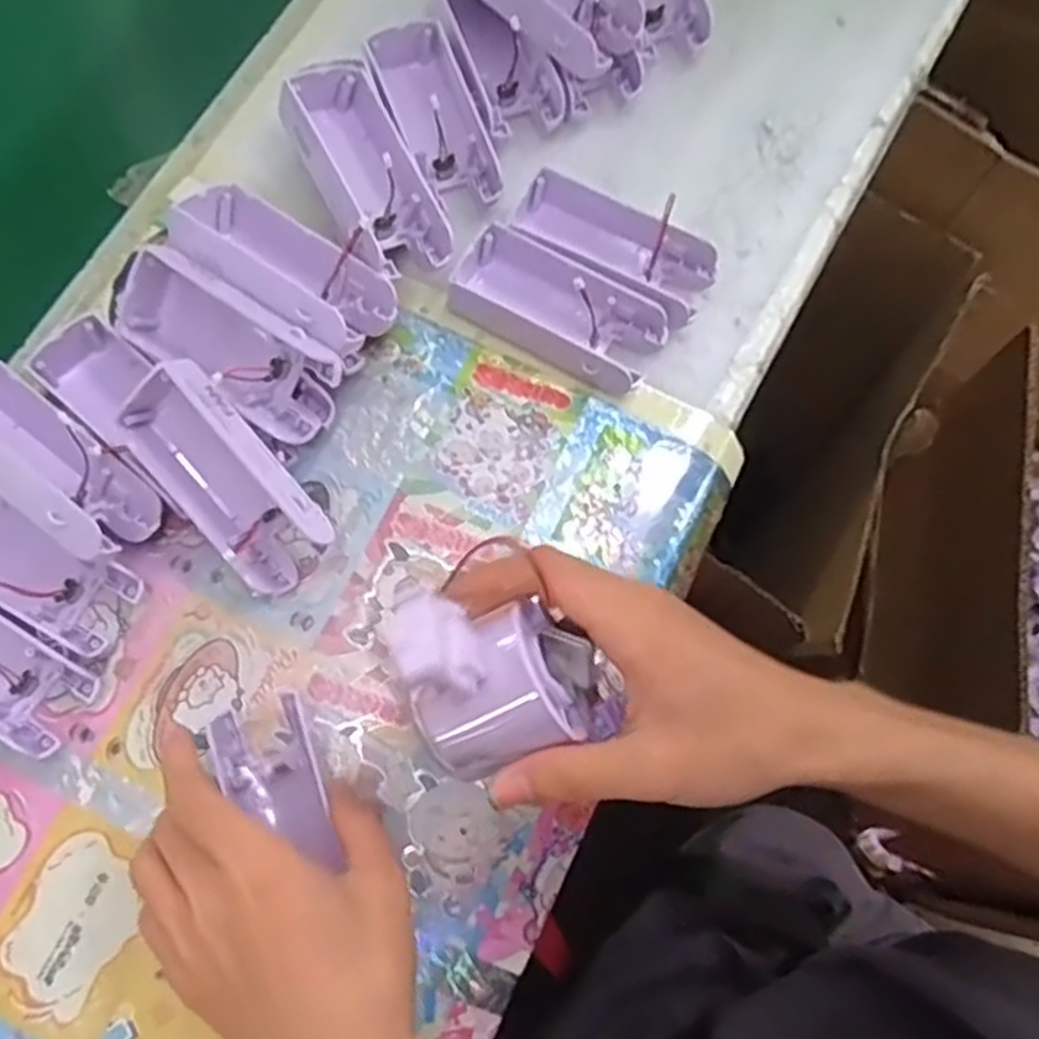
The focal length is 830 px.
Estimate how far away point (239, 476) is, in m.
0.372
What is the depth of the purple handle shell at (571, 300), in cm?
43.2
